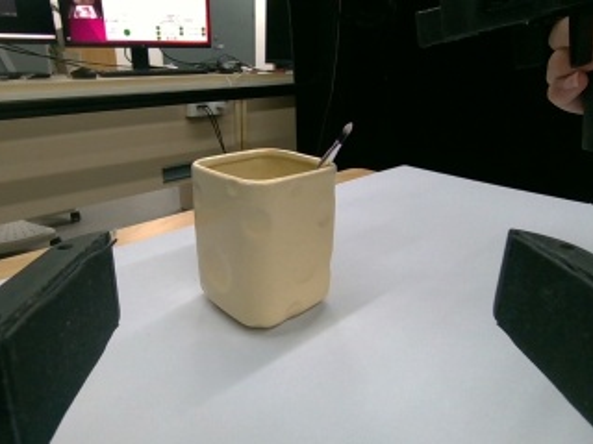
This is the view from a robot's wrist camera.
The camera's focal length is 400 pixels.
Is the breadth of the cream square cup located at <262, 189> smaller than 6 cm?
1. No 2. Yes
1
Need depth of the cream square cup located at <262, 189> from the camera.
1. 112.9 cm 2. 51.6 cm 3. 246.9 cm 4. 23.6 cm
4
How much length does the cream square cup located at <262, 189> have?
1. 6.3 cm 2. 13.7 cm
2
